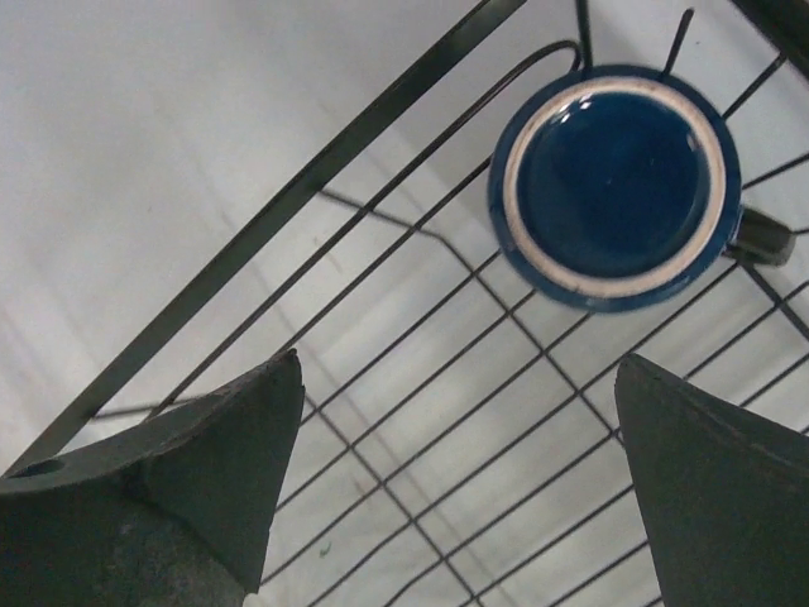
**Question:** width check, the blue mug seen at (617,211) vs 50 mm: is it wider
Reply YES or NO.
**Answer:** YES

